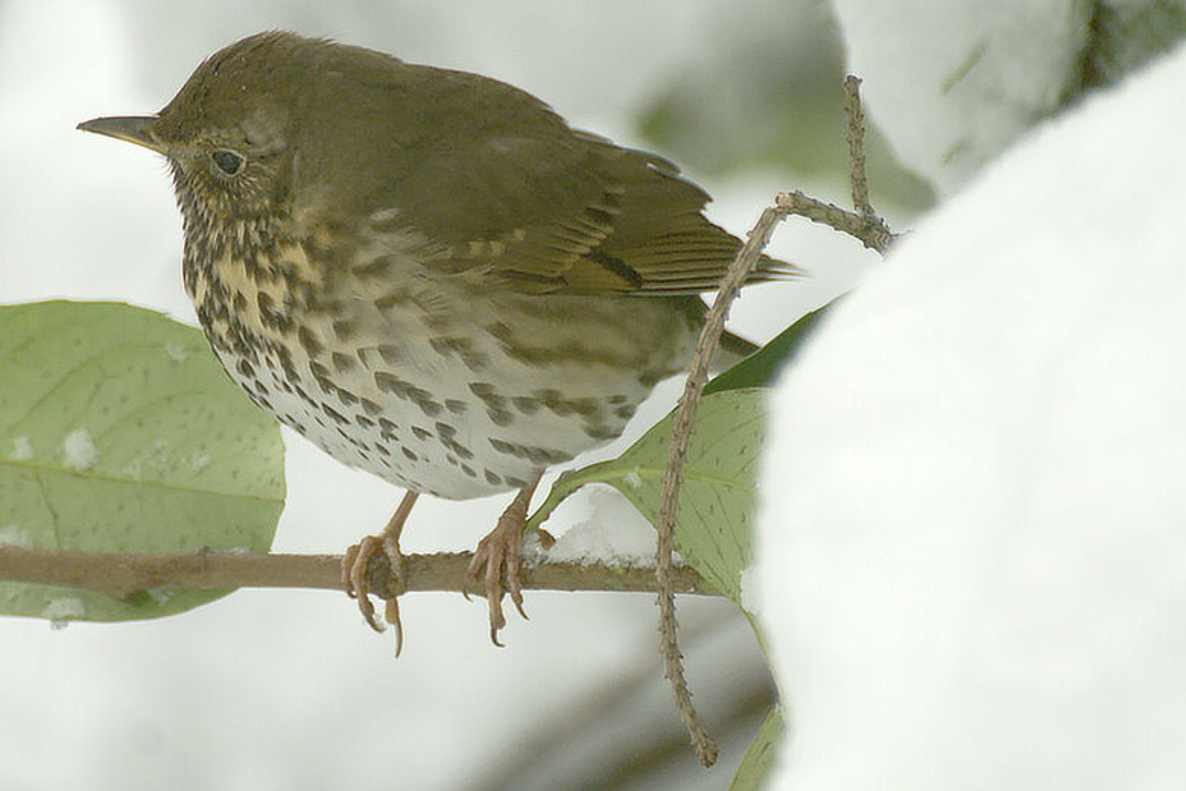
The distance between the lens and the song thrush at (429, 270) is 54.6 cm.
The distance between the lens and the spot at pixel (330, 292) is 54.7 cm.
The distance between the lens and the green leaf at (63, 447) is 49.2 cm.
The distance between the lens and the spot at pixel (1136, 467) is 29.8 cm.
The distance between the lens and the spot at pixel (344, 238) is 55.2 cm.
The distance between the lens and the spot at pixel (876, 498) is 31.0 cm.
